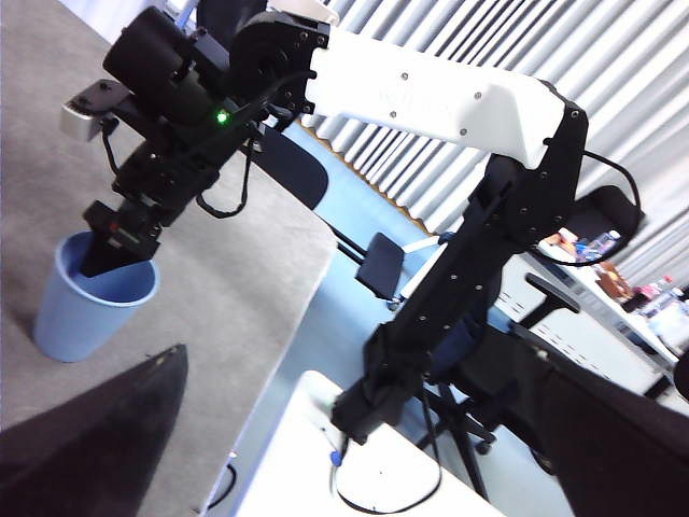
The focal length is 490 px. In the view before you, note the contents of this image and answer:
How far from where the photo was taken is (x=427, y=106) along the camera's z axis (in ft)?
1.271

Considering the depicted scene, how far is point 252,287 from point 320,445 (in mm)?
246

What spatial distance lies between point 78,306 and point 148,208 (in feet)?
0.324

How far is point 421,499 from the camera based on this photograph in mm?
609

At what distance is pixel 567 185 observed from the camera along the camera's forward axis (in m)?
0.425

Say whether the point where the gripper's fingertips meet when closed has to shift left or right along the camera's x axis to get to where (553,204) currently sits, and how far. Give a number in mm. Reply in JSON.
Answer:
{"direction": "right", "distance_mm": 178}

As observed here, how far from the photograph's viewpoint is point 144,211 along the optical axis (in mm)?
410

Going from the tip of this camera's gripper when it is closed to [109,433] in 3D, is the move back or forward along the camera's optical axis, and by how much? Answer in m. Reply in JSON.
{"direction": "back", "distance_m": 0.038}

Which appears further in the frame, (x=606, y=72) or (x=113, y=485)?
(x=606, y=72)

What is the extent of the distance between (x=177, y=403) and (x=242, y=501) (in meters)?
0.410

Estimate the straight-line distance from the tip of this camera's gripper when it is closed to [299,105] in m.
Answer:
0.296

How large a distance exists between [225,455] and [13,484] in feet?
1.529

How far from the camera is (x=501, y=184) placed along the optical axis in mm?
447

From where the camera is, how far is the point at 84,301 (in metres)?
0.402

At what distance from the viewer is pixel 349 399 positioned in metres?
0.609

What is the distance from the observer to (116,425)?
0.097 meters

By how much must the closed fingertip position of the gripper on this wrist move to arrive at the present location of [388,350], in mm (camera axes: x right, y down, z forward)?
(41, 79, 430)

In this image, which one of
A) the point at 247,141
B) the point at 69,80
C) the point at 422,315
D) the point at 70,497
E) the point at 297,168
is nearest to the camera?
the point at 70,497

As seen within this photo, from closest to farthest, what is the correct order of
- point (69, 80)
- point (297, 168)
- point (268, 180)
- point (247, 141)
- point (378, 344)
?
point (247, 141) → point (378, 344) → point (69, 80) → point (268, 180) → point (297, 168)

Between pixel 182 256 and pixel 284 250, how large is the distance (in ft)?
0.676

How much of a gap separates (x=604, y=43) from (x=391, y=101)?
10.231ft

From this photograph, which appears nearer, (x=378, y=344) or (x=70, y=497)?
(x=70, y=497)

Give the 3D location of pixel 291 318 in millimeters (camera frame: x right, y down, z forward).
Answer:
(-90, 87, 718)

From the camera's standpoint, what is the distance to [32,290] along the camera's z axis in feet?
1.609

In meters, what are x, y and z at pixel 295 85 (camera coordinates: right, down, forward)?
(-0.044, -0.133, 0.376)

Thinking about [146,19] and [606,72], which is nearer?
[146,19]

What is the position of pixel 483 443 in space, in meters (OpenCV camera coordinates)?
(0.572, 0.803, 2.138)
